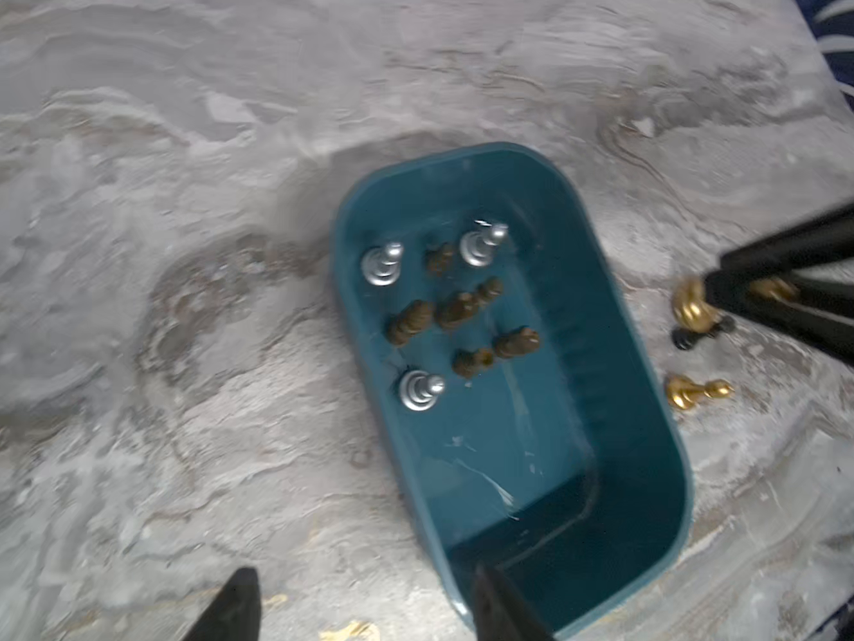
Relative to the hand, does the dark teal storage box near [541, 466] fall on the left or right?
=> The side of the gripper that the dark teal storage box is on is the right.
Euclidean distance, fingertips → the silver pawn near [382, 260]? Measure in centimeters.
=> The silver pawn near [382, 260] sits 19.6 cm from the gripper's fingertips.
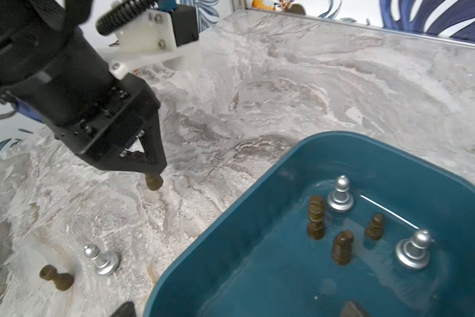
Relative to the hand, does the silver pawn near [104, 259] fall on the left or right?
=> The side of the gripper that the silver pawn near [104, 259] is on is the left.
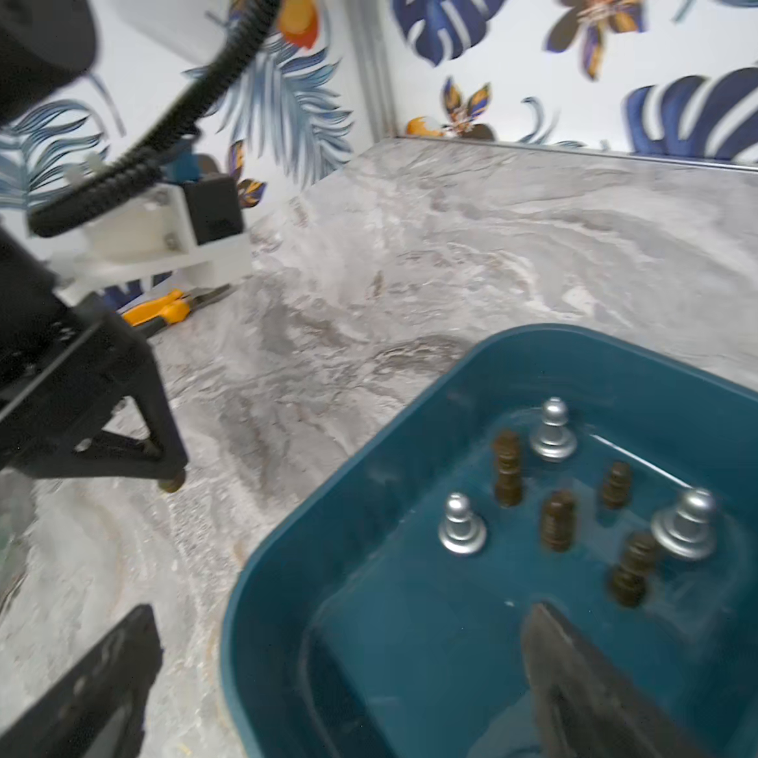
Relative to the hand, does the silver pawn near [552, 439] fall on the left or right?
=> The side of the gripper that the silver pawn near [552, 439] is on is the right.
